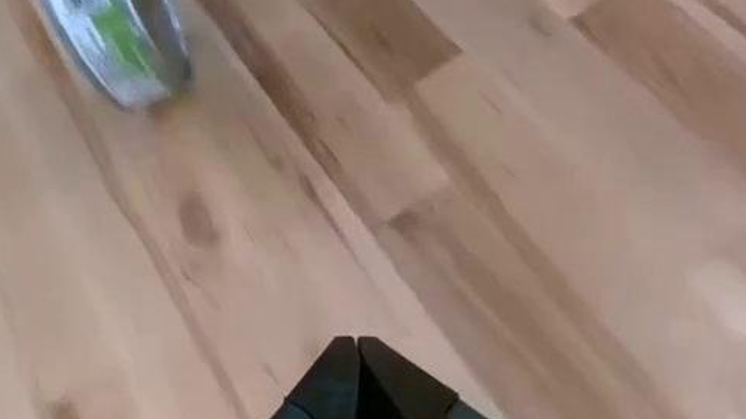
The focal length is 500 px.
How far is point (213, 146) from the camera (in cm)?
26.0
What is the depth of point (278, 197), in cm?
24.3
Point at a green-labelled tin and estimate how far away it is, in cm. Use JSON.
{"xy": [120, 30], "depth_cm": 21.7}
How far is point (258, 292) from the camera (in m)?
0.233
